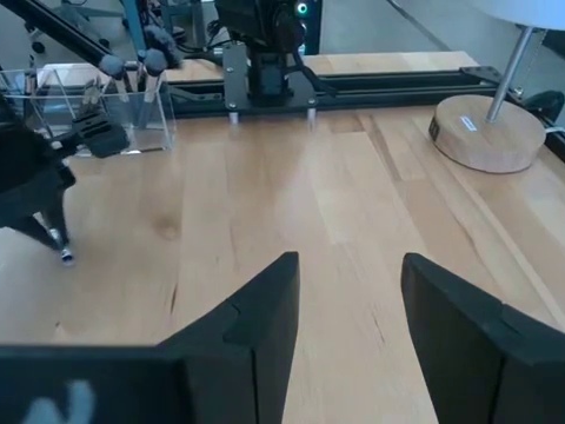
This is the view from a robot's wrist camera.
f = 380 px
> how far away is the surface at (127, 87) from the camera in this shot
Round it.
Around 42 cm.
> Who's closer to the camera, the surface at (266, 166) or the brush located at (64, 250)?
The brush located at (64, 250) is closest.
> In this picture, how far from the camera is the surface at (251, 87)? Round it.
53 cm.
